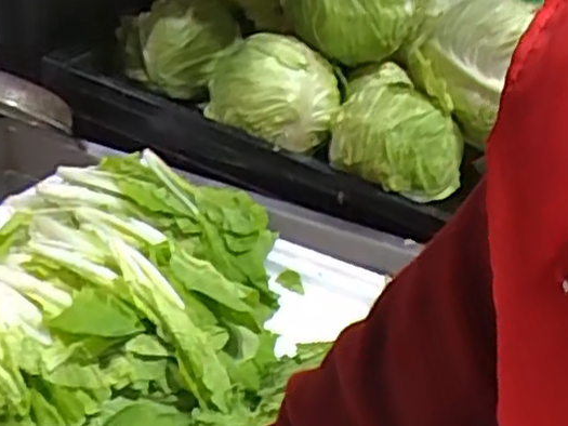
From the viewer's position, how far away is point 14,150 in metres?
1.11

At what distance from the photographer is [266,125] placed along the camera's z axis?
1025mm

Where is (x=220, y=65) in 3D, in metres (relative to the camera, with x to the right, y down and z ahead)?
(-0.095, -0.219, 1.138)

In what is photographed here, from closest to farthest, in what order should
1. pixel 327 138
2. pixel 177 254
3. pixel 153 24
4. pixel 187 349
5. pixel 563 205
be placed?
1. pixel 563 205
2. pixel 187 349
3. pixel 177 254
4. pixel 327 138
5. pixel 153 24

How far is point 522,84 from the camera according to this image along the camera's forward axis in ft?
0.70

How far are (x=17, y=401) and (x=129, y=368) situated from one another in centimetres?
9.5

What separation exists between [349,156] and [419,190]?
0.323 feet

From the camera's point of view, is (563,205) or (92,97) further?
(92,97)

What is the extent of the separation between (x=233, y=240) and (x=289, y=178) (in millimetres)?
177

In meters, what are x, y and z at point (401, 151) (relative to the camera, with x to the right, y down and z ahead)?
(0.147, -0.076, 0.959)

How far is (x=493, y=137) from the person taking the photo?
0.711 feet

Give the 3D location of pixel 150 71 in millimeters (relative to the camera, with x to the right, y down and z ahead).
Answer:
(-203, -215, 1166)

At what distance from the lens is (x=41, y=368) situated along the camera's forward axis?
59.9 cm

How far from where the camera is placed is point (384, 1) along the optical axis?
1.07 m

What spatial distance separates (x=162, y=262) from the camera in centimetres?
74.8

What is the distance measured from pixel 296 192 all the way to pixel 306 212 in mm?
31

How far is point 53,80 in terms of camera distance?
1.18 meters

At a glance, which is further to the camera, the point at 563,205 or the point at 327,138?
the point at 327,138

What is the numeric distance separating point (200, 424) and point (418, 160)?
0.47m

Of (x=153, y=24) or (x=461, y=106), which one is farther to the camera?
(x=153, y=24)

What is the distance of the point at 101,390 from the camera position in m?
0.64

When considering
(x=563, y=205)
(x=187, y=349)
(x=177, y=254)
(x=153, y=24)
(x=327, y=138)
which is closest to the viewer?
(x=563, y=205)

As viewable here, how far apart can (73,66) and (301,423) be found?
2.890ft
